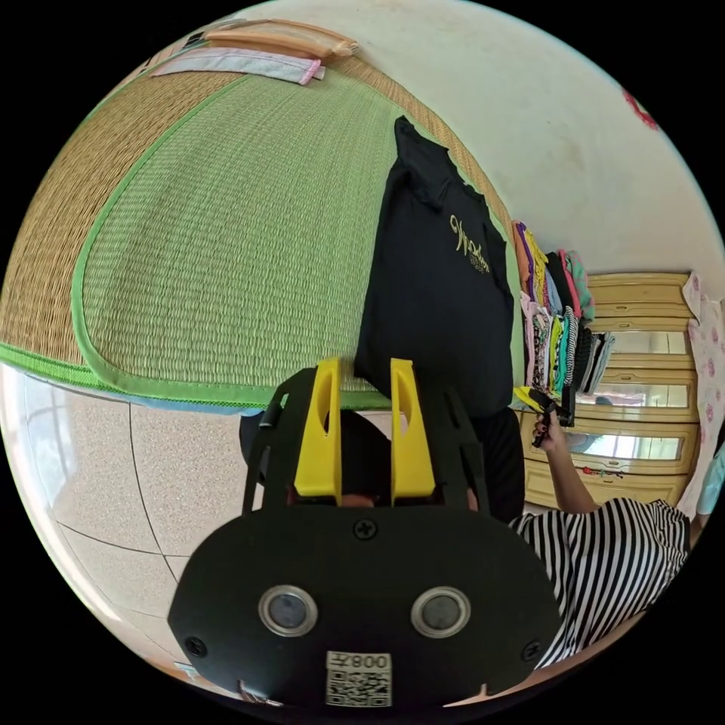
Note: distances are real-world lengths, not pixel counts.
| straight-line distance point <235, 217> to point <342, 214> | 13 cm |
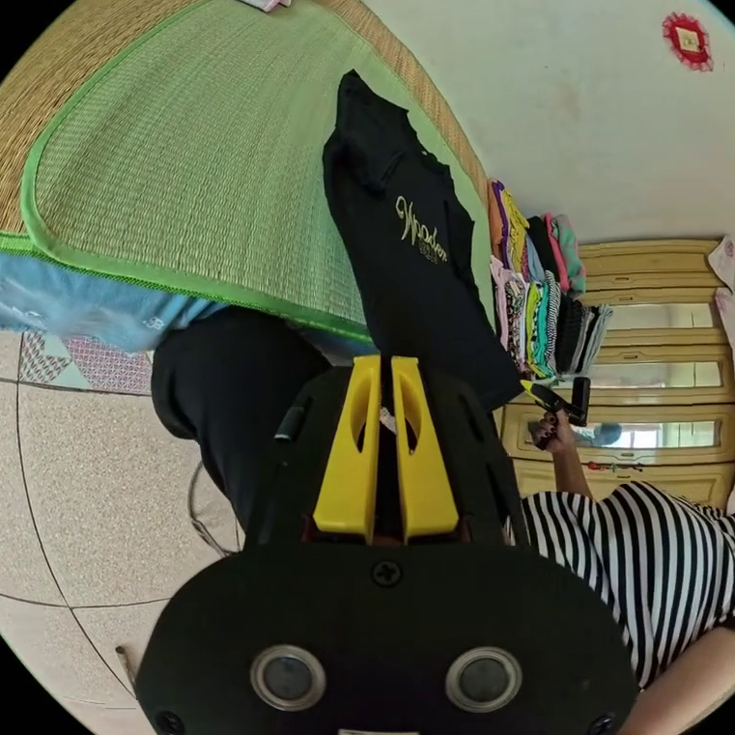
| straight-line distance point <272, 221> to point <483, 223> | 97 cm |
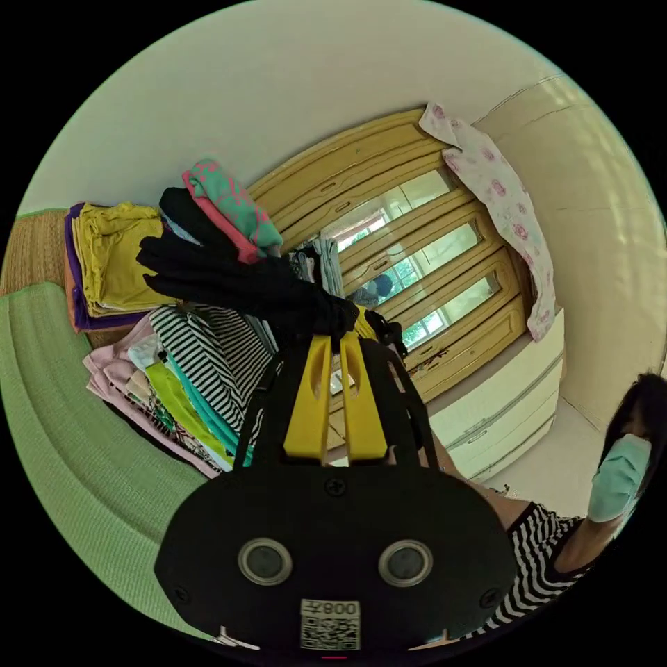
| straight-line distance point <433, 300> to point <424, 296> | 7 cm |
